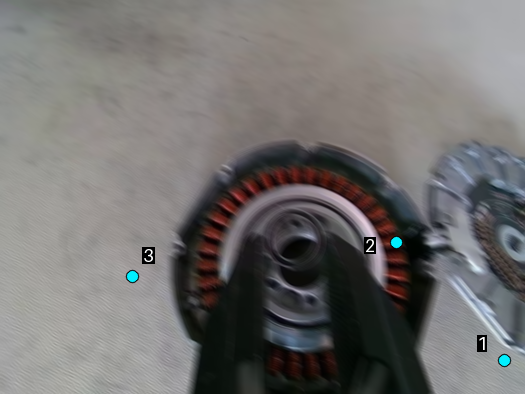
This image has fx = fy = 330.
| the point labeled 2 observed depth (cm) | 12.0 |
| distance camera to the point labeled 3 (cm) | 13.5 |
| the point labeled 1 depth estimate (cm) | 12.9 |
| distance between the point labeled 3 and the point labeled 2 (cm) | 10.7 |
